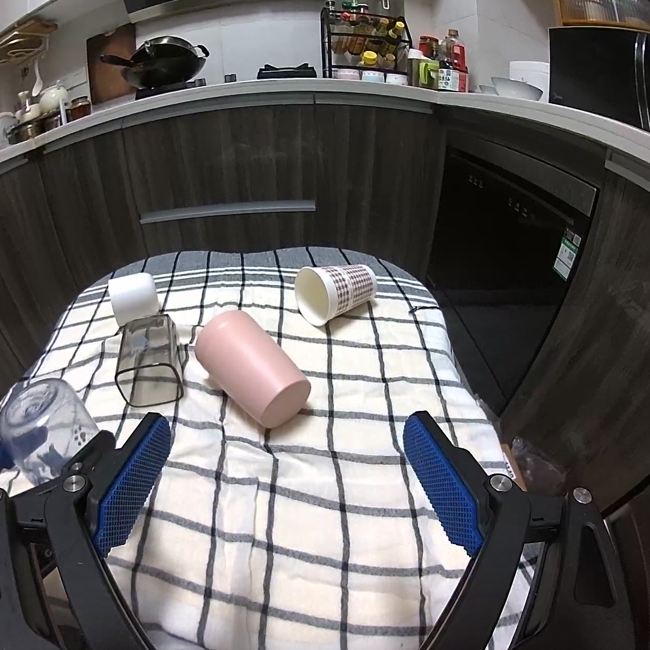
Question: Test: the patterned paper cup at <335, 292> width greater than 100 mm?
Answer: Nope.

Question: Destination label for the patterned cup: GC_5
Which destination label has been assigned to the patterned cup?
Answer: The destination label assigned to the patterned cup is GC_5.

Question: The pink cup at <253, 368> is how far from the camera?
Answer: About 283 mm from the camera.

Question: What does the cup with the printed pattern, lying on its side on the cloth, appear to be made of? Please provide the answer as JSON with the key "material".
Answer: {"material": "paper"}

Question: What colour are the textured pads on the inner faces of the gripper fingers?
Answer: The textured pads are blue.

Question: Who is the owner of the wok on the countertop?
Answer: The photograph does not show who owns the wok, so this cannot be determined.

